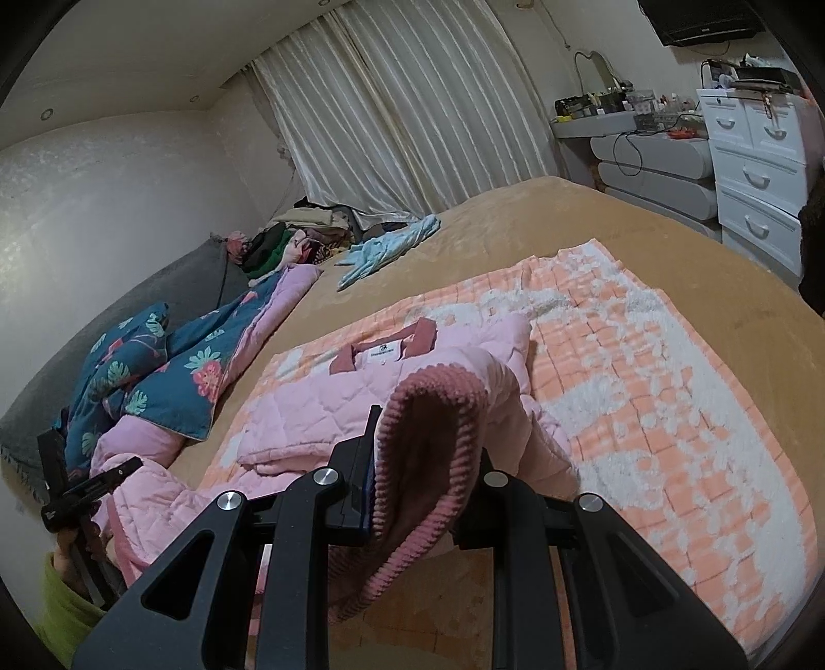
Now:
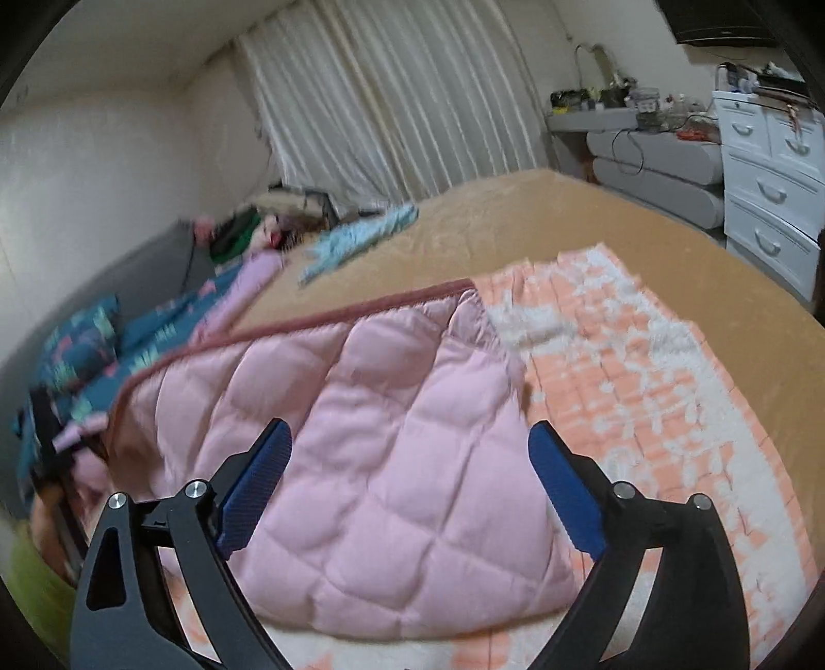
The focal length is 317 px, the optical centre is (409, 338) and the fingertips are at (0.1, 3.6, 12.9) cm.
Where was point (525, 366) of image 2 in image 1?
[531, 329]
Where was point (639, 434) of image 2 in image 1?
[615, 364]
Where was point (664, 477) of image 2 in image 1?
[635, 389]
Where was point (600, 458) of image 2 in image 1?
[586, 381]
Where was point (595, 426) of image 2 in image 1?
[583, 362]
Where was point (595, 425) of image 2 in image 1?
[583, 362]
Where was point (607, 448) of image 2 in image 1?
[591, 374]
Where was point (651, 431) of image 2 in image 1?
[625, 362]
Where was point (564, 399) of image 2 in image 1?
[560, 348]
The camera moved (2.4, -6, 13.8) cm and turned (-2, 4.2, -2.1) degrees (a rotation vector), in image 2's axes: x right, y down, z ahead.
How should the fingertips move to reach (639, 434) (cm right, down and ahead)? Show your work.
In image 1: (615, 364)
Lens distortion: too large to triangulate
Estimated depth ~ 23.2 cm
Right of the camera ~ 21.8 cm
Down from the camera ~ 9.1 cm
Offset = (right, down, depth) - fingertips = (21.8, 9.1, 23.2) - (0.1, 3.6, 12.9) = (21.7, 5.5, 10.3) cm
If I closed now, would that point be between the fingertips? no
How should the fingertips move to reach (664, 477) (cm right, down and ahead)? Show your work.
In image 1: (635, 389)
Lens distortion: too large to triangulate
Estimated depth ~ 18.5 cm
Right of the camera ~ 21.9 cm
Down from the camera ~ 12.0 cm
Offset = (right, down, depth) - fingertips = (21.9, 12.0, 18.5) - (0.1, 3.6, 12.9) = (21.8, 8.4, 5.6) cm
If I closed now, would that point be between the fingertips? no
